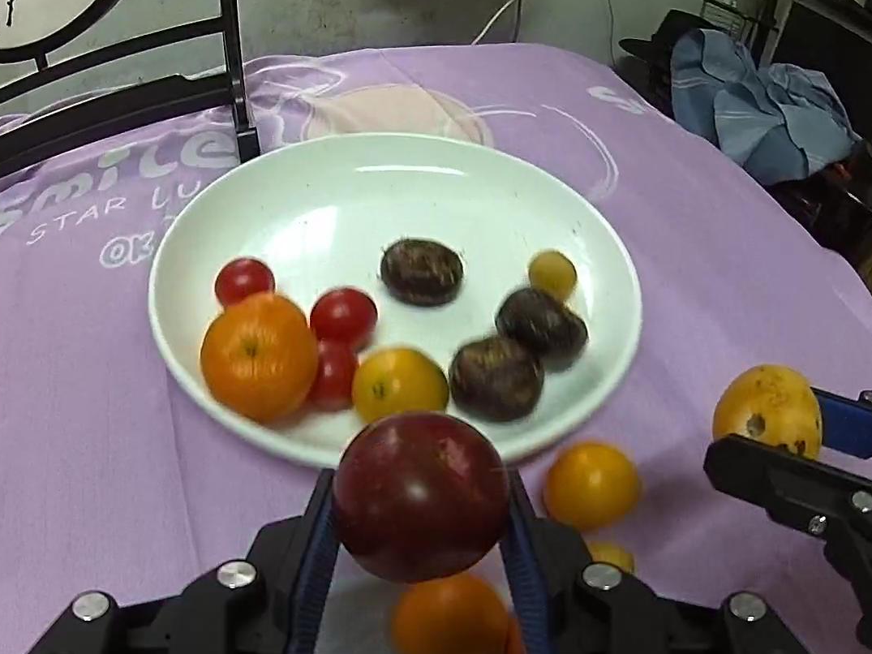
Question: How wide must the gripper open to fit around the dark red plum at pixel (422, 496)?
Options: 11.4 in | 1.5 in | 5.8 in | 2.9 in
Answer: 1.5 in

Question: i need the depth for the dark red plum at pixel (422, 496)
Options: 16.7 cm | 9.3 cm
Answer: 9.3 cm

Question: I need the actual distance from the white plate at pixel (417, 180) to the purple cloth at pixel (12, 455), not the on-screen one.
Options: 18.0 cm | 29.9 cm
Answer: 29.9 cm

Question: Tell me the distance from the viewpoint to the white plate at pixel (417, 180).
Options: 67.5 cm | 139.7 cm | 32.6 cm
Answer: 32.6 cm

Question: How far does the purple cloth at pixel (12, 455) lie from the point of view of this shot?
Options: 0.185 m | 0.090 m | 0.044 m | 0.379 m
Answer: 0.185 m

